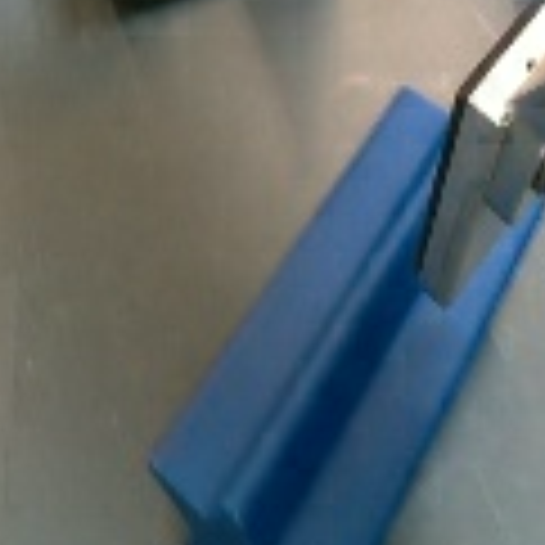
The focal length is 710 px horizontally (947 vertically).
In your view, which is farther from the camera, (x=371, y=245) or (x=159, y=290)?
(x=159, y=290)

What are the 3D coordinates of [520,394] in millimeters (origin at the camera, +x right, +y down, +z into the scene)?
(61, 23, 178)

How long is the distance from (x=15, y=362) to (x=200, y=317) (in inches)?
1.87

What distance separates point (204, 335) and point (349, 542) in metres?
0.064

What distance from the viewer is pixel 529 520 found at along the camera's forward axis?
0.540 ft

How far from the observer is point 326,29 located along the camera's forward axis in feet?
0.766

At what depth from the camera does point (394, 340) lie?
0.150 metres

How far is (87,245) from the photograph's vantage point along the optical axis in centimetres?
19.2

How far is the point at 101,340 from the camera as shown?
0.180 meters

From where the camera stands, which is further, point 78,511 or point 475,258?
point 78,511

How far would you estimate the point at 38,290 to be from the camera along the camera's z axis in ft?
0.609

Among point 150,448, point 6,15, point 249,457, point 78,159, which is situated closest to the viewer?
point 249,457

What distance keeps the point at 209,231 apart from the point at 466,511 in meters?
0.085

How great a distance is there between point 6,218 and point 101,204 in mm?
27

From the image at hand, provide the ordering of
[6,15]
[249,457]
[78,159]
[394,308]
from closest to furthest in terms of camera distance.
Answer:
1. [249,457]
2. [394,308]
3. [78,159]
4. [6,15]

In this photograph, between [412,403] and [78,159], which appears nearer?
[412,403]

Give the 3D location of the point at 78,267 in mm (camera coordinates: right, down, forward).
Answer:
(-53, -1, 189)

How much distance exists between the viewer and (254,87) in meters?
0.220

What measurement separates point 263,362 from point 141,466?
0.040m

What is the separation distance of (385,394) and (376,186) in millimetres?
41

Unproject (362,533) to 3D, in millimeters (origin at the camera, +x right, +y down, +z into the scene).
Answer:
(17, 36, 134)

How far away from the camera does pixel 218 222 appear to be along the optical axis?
19.7 cm

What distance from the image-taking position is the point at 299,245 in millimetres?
161
